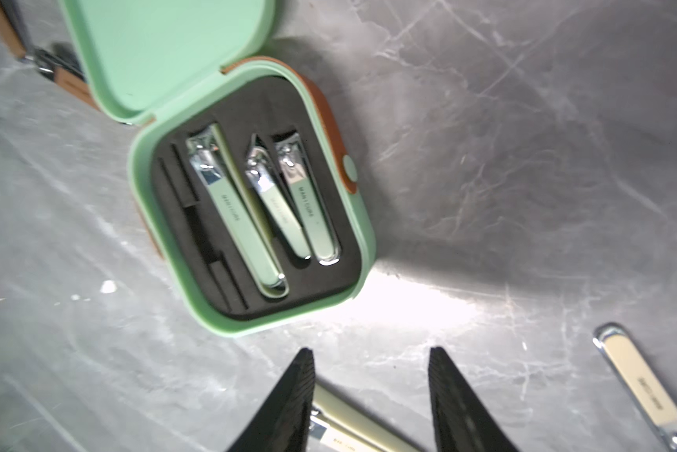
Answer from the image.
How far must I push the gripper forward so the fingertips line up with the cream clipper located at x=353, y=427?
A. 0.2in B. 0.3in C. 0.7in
C.
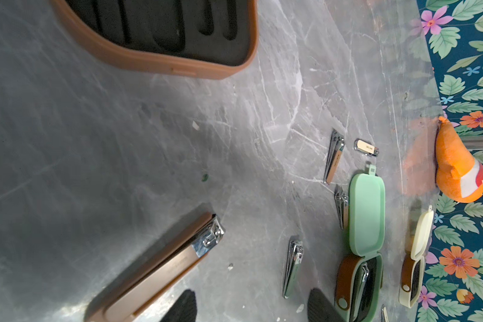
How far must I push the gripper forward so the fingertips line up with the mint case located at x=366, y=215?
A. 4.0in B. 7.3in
B.
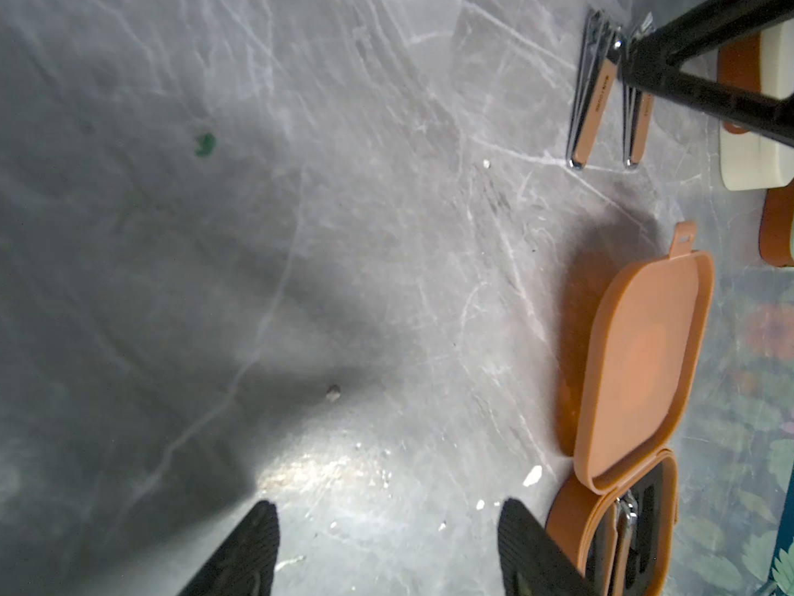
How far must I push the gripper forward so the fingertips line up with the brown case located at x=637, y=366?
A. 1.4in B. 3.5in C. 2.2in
B.
